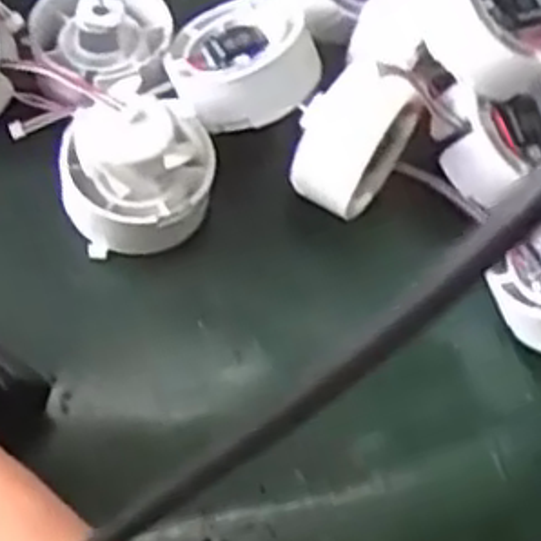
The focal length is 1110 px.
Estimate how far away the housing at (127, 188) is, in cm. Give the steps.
Endpoints: (139, 97), (139, 256)
True size: about 5.7 cm
Size in the image = 256 - 97 = 159 px
Depth = focal length * true size / size in the image = 1110 * 5.7 / 159 = 39.8 cm
